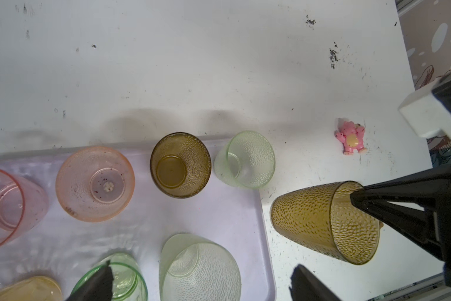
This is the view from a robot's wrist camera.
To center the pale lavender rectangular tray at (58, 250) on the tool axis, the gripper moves 0.178 meters to the left and 0.119 meters down.
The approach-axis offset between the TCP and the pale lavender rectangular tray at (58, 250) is 0.118 meters.
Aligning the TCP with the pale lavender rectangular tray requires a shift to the left.
